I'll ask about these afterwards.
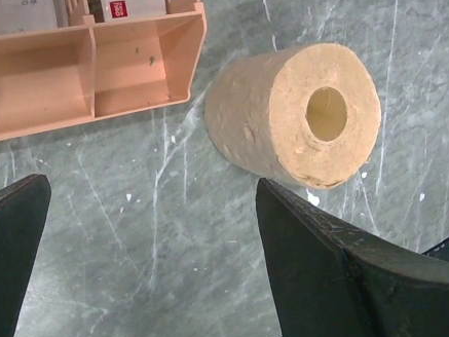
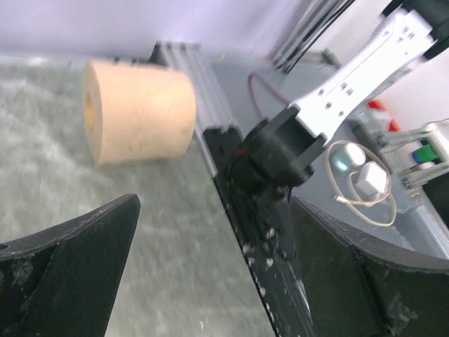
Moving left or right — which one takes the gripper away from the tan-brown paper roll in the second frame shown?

Right

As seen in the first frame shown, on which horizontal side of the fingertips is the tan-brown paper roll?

Right

